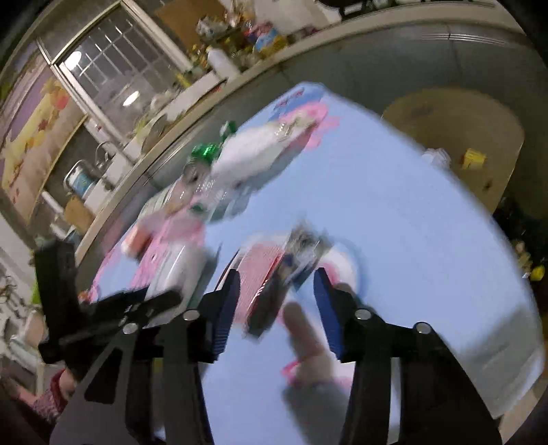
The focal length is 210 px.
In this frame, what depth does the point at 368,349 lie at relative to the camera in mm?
58

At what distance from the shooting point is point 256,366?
0.122 metres

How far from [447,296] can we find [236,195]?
24.9 cm

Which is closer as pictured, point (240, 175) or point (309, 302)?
point (309, 302)

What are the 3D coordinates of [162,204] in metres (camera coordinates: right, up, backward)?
(-0.155, 0.025, -0.259)

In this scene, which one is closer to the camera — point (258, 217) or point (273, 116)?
point (258, 217)

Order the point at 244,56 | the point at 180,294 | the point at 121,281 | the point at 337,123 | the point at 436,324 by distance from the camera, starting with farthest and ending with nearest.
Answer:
the point at 244,56 → the point at 121,281 → the point at 337,123 → the point at 180,294 → the point at 436,324

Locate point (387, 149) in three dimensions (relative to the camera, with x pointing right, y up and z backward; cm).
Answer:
(9.9, 6.5, -15.9)

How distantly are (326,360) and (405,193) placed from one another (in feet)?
0.401

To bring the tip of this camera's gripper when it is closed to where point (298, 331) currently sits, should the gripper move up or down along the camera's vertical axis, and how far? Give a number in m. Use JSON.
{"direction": "down", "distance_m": 0.034}

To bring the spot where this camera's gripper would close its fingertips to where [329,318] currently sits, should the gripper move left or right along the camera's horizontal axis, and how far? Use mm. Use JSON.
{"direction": "right", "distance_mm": 23}

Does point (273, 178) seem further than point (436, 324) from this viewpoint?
Yes

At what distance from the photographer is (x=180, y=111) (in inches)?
41.61

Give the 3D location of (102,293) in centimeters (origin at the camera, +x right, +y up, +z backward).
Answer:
(-51.6, -21.0, -44.1)

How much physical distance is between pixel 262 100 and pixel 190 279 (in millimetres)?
876

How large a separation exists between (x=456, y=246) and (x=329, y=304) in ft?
0.275

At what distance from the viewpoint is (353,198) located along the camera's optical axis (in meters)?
0.157

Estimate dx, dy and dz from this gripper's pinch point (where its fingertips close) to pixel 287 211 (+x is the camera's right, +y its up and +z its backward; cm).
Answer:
(1.0, 4.7, -6.4)

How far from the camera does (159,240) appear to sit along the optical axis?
34.9 centimetres

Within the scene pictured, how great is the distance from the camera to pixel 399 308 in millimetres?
95

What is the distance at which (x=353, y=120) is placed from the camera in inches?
8.51

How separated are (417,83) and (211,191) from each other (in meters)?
0.562

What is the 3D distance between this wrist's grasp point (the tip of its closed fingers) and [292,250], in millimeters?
29

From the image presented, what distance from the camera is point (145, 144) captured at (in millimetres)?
1027

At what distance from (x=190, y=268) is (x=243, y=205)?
0.310 feet

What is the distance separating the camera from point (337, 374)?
0.093 meters

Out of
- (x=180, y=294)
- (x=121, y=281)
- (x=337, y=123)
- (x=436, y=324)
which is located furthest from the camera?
(x=121, y=281)
